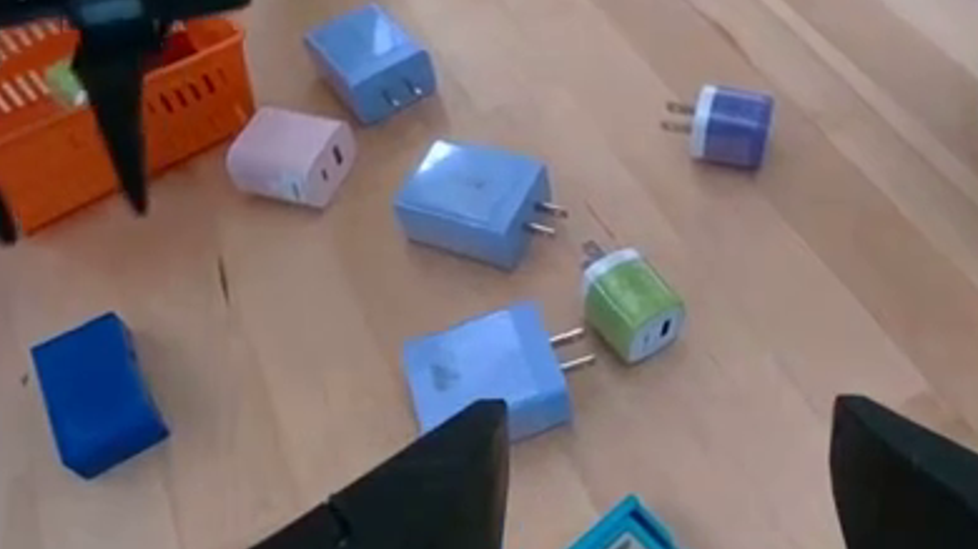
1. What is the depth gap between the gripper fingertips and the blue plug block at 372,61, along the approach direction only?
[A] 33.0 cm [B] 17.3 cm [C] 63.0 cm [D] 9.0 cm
A
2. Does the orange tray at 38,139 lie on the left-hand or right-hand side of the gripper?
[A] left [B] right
A
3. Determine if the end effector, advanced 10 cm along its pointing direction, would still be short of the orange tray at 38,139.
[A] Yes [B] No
A
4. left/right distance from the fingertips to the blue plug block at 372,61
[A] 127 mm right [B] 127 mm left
B
